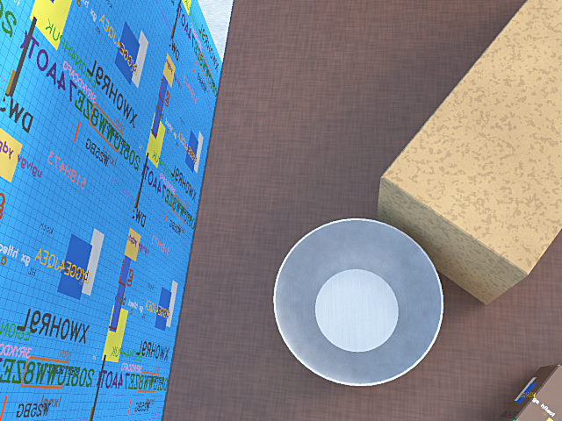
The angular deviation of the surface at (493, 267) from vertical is 0°.
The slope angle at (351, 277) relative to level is 0°.
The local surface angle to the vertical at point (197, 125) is 0°.
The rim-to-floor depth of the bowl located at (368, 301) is 4.1 centimeters.
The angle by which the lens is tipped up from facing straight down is 21°.
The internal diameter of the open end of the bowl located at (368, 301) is 9.3 centimeters.
